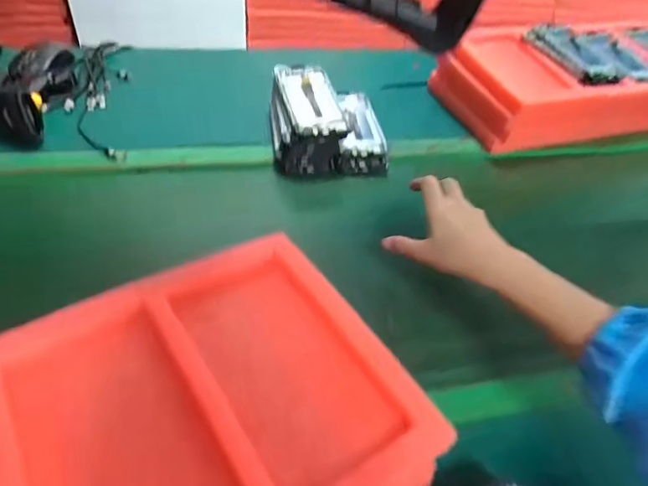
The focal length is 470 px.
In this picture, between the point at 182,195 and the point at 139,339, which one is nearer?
the point at 139,339

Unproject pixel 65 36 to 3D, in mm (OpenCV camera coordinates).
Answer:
(-810, -647, 1459)

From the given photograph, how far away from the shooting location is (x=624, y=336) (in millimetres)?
309

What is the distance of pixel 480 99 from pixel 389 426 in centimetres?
56.4

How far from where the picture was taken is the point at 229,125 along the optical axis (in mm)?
1229

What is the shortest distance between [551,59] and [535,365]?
51.7 cm

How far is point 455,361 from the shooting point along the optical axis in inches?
18.45

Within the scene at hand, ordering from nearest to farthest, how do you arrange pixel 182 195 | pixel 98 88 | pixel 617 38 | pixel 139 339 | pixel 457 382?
pixel 139 339
pixel 457 382
pixel 182 195
pixel 98 88
pixel 617 38

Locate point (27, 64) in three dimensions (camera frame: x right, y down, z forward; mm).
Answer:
(-457, -274, 717)

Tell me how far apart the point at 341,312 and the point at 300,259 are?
0.203 ft

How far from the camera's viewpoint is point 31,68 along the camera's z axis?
2.365 feet

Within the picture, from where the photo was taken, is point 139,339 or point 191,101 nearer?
point 139,339

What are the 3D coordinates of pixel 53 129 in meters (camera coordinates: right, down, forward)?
(-0.399, -0.167, 0.685)

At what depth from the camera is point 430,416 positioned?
291 mm

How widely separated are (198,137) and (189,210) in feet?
2.276

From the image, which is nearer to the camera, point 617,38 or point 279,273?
point 279,273

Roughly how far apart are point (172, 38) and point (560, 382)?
1535 millimetres

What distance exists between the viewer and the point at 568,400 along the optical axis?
1.330 ft

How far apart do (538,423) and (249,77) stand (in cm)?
103.2

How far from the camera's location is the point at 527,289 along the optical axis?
0.374m

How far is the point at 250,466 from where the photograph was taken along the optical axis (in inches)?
10.19

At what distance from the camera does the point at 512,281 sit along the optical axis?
0.378 meters

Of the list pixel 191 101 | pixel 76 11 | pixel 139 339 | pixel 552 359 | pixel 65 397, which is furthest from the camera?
pixel 76 11
